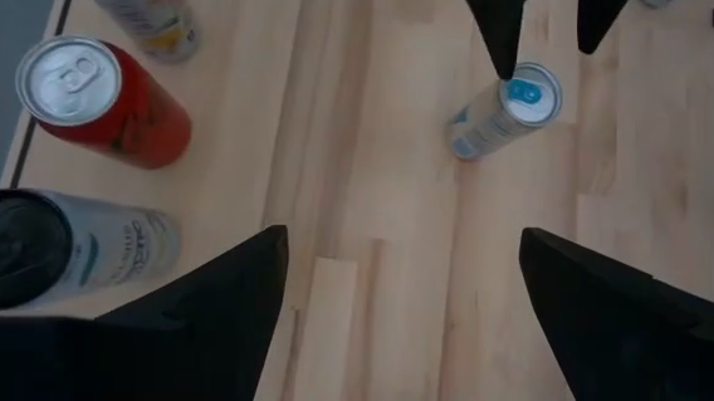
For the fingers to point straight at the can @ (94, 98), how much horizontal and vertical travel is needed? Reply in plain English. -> Needs 17.4 centimeters left and 2.0 centimeters up to point at the can @ (94, 98).
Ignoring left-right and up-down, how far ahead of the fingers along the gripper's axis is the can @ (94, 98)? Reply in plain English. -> Around 13.7 centimeters forward.
